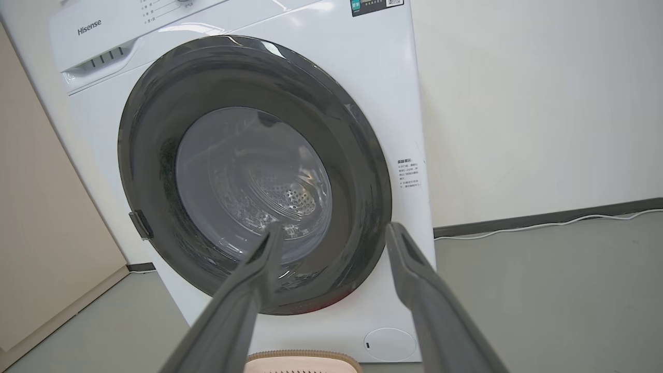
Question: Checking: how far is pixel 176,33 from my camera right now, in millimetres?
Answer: 362

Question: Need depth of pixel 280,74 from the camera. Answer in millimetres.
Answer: 331

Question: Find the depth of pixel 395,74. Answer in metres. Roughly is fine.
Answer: 0.33

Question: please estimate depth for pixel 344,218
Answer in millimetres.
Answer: 382

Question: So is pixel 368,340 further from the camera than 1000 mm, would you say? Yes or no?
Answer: no

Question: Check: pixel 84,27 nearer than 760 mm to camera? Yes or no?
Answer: yes

